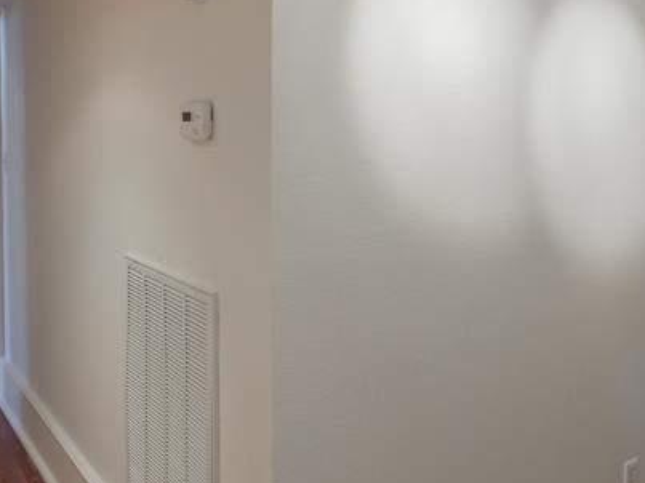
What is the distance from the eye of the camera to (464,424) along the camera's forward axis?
215 centimetres

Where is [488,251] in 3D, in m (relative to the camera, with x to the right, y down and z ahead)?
(0.48, 0.02, 2.12)

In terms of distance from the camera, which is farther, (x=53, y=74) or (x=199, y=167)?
(x=53, y=74)

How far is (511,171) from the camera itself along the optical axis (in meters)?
2.12

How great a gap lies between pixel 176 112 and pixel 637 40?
1.54 m

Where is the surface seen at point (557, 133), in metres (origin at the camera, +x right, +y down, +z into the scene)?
(0.73, -0.34, 2.21)

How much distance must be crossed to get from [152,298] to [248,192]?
2.38 feet

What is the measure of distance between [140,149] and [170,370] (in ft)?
2.35

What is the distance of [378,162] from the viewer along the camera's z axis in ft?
6.18

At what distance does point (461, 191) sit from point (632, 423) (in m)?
1.14

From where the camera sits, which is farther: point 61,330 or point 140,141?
point 61,330

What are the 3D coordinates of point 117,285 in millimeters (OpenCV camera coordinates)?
(-702, 133, 2785)

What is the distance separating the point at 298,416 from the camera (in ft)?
6.15

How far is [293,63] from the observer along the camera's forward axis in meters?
1.73

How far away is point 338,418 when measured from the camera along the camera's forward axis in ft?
6.35

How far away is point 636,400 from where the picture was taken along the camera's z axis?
8.35 ft

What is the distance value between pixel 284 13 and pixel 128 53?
1.04m

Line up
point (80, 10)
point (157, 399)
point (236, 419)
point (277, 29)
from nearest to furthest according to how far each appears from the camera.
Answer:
1. point (277, 29)
2. point (236, 419)
3. point (157, 399)
4. point (80, 10)

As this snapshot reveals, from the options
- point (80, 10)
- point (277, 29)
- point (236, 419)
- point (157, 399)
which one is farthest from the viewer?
point (80, 10)

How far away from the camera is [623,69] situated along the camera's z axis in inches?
92.0

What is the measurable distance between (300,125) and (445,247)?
0.56 m

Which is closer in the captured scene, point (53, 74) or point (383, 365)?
point (383, 365)

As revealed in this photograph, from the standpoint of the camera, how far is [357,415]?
1964 millimetres
